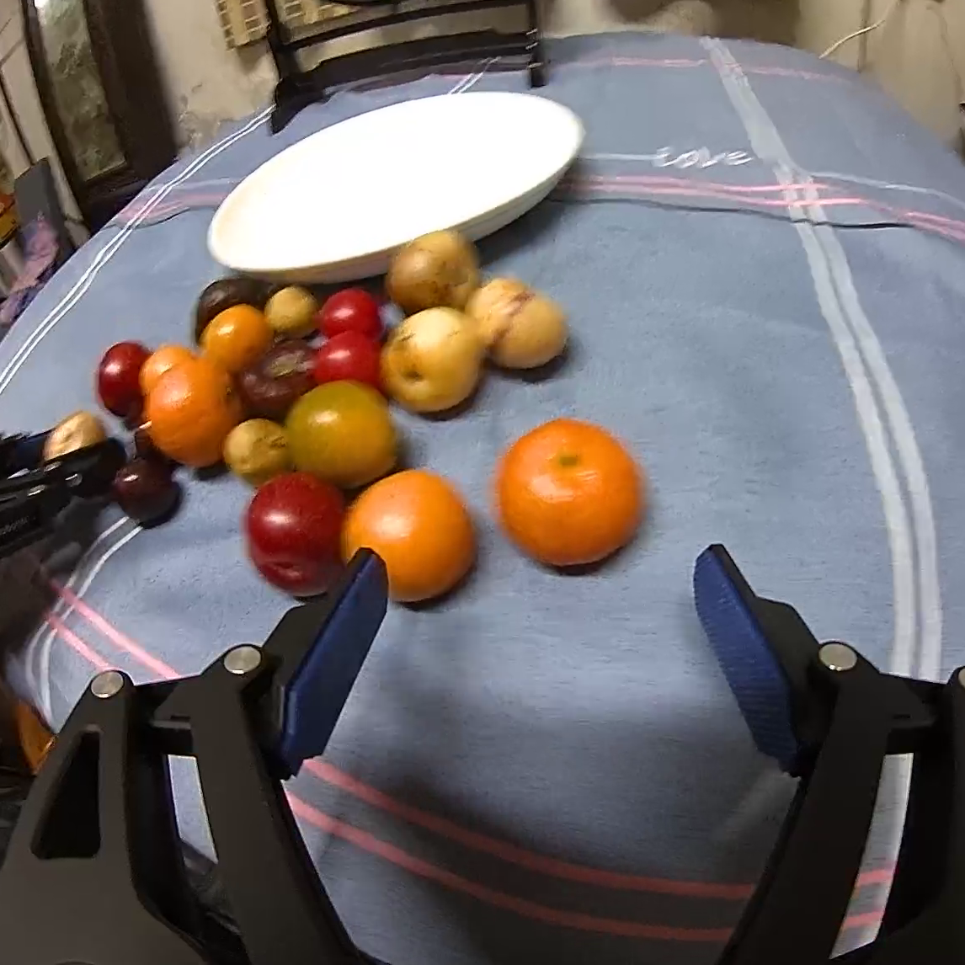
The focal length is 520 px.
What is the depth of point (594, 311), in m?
0.228
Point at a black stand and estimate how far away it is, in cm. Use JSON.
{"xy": [298, 88], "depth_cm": 54.4}
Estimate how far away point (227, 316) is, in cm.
20.8
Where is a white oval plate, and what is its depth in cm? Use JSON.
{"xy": [378, 179], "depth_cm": 34.4}
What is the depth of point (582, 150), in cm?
34.7
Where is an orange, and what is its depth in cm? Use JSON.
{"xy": [565, 487], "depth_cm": 14.0}
